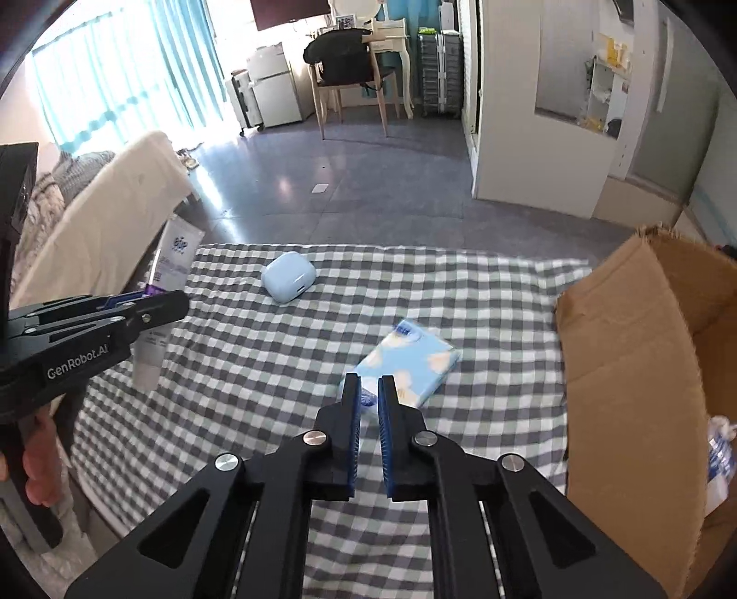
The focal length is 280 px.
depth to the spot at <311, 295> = 26.6 centimeters.
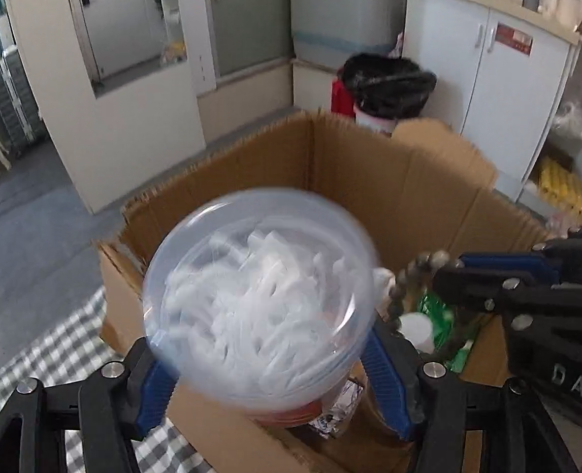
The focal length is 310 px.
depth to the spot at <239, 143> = 27.4 centimeters.
